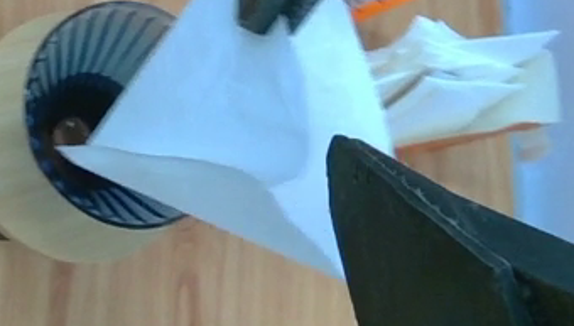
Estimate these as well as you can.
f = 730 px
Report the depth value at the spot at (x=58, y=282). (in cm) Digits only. 45.9
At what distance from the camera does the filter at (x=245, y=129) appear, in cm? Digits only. 18.7
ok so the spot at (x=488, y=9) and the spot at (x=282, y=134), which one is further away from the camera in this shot spot at (x=488, y=9)
